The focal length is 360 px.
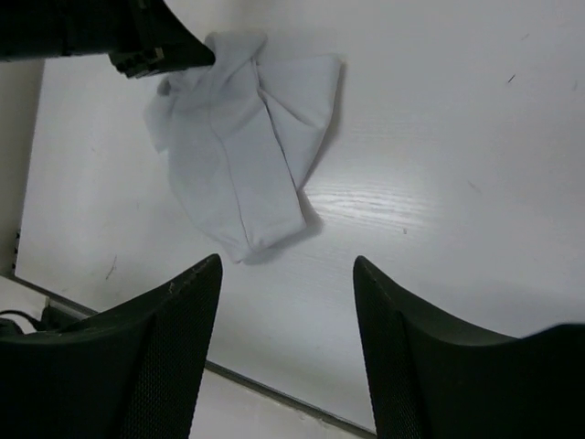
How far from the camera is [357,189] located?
1.188ft

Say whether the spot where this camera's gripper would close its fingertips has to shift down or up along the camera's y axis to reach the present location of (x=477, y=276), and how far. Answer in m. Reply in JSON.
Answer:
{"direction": "down", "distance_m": 0.033}

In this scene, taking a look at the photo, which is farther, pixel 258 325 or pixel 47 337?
pixel 258 325

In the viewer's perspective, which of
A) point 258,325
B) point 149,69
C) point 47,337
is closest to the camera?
point 47,337

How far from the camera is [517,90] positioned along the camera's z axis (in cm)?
30.4

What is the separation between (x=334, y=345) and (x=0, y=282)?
0.655 meters

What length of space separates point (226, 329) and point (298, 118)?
0.258m

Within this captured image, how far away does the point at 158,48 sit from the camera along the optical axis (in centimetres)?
33.9

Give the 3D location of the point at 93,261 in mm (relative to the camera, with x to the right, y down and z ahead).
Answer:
(-318, 68, 547)

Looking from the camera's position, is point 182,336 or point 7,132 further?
point 7,132

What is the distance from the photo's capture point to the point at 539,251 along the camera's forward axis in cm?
28.9

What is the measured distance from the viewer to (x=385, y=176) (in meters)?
0.351

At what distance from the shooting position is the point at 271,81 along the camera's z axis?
1.376ft

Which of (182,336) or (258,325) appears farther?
(258,325)

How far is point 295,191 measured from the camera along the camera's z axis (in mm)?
391

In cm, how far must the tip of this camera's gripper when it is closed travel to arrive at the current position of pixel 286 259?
24.6

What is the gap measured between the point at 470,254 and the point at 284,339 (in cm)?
20.7

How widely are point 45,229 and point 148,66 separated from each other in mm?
439

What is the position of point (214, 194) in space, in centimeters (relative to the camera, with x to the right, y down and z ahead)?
(-10.6, -2.8, 44.1)

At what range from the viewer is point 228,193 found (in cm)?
43.1

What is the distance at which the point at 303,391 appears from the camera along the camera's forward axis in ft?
1.223

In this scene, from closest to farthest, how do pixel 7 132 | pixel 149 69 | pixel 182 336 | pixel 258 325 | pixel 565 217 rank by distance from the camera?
pixel 182 336
pixel 565 217
pixel 149 69
pixel 258 325
pixel 7 132

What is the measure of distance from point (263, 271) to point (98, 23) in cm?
28.2

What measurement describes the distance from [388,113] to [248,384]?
32.9 centimetres

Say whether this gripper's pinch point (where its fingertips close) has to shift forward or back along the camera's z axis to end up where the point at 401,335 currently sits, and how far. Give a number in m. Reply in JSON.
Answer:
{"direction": "back", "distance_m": 0.070}

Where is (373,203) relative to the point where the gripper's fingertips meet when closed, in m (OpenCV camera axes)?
(0.077, -0.032, 0.205)

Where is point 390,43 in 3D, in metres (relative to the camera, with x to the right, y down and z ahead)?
(0.090, -0.174, 0.357)
